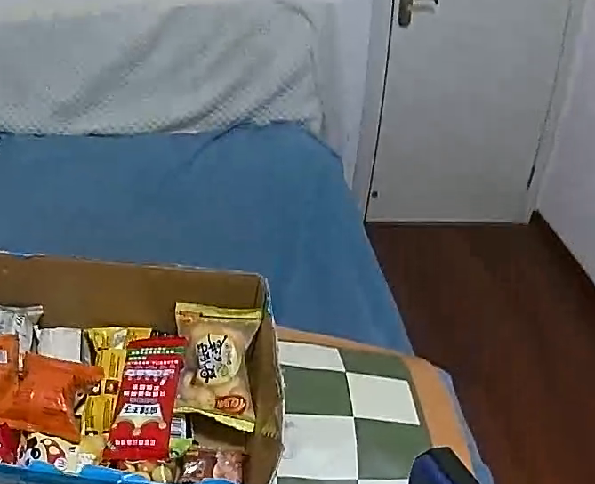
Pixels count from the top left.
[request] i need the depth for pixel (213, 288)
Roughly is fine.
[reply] 0.6 meters.
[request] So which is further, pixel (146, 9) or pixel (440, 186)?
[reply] Pixel (440, 186).
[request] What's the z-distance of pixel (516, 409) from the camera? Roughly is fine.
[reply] 1.6 meters.
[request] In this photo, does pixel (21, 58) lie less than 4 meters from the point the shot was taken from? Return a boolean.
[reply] True
